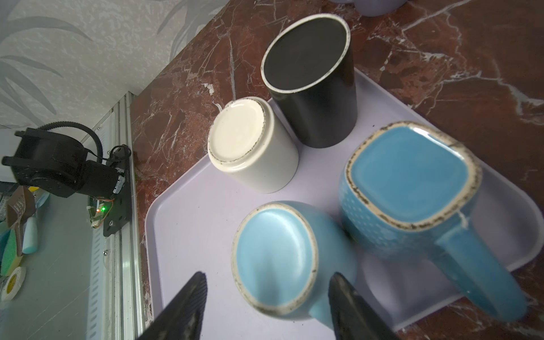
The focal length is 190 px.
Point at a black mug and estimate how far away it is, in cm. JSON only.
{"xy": [306, 53], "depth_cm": 16.7}
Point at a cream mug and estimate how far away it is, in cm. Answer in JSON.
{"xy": [238, 138], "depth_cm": 19.0}
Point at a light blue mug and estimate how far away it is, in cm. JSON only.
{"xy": [274, 255], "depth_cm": 11.1}
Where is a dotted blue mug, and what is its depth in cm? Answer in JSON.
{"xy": [409, 176], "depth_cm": 9.4}
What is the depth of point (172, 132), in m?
0.401
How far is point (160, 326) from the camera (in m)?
0.062
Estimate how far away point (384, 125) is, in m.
0.209
